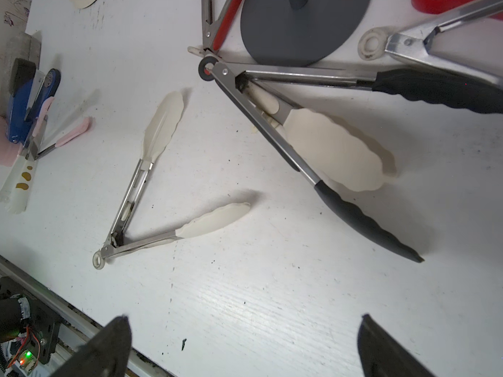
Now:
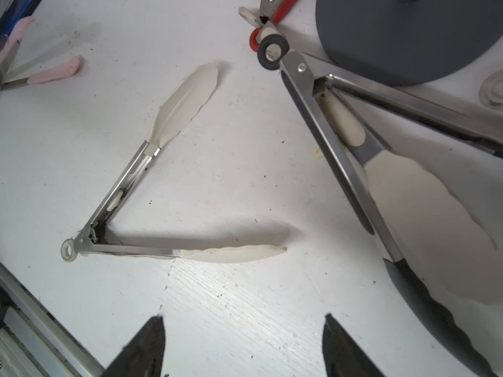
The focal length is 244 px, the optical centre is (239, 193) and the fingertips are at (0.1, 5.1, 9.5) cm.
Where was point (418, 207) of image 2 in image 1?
[319, 139]
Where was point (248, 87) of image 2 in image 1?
[207, 100]
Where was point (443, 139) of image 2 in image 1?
[343, 92]
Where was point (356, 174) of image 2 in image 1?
[277, 132]
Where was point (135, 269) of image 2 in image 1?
[148, 261]
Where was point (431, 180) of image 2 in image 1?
[319, 117]
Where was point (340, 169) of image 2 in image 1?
[266, 133]
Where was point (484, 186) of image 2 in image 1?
[380, 116]
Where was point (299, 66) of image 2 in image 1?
[223, 71]
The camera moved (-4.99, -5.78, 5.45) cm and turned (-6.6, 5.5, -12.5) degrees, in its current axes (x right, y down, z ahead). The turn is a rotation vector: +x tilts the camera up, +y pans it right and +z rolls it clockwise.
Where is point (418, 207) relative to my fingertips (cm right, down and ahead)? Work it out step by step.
In image 1: (319, 139)
Lens distortion: small
Without the rotation = (319, 139) rotated by (6.6, -5.5, 12.5) degrees = (309, 127)
Disparity in x = 309 - 418 = -109 px
Pixels from centre = 309 - 239 = 70 px
Depth = (focal length * move right - pixels from centre * move ahead) / disparity = (244 * (-4.99) - 70 * 5.45) / (-109) = (-1217.56 - 381.5) / (-109) = -1599.06 / (-109) = 14.7 cm
Right of the camera = (x - centre x) * depth / focal length = (418 - 239) * 14.7 / 244 = 10.8 cm
Down from the camera = (y - centre y) * depth / focal length = (207 - 193) * 14.7 / 244 = 0.8 cm
Offset = (right, down, depth) - fingertips = (10.8, 0.8, 14.7) - (0.1, 5.1, 9.5) = (10.7, -4.3, 5.2) cm
If I closed now, would that point be between the fingertips? no
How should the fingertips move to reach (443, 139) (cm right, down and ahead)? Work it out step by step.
In image 1: (343, 92)
Lens distortion: small
Without the rotation = (343, 92) rotated by (6.6, -5.5, 12.5) degrees = (343, 86)
Disparity in x = 343 - 443 = -100 px
Pixels from centre = 343 - 239 = 104 px
Depth = (focal length * move right - pixels from centre * move ahead) / disparity = (244 * (-4.99) - 104 * 5.45) / (-100) = (-1217.56 - 566.8) / (-100) = -1784.36 / (-100) = 17.8 cm
Right of the camera: about 14.9 cm
Down from the camera: about -3.7 cm
Offset = (right, down, depth) - fingertips = (14.9, -3.7, 17.8) - (0.1, 5.1, 9.5) = (14.8, -8.8, 8.3) cm
If I closed now, would that point be between the fingertips? no
